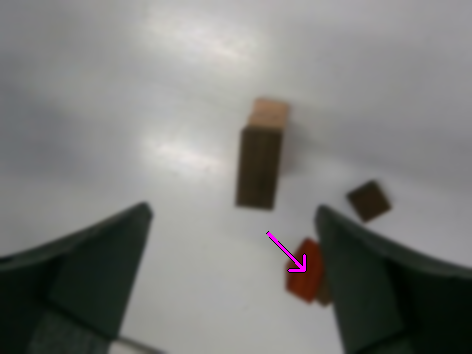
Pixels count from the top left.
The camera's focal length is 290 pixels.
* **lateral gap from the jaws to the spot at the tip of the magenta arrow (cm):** right: 7
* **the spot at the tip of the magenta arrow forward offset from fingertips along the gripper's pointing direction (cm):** 3
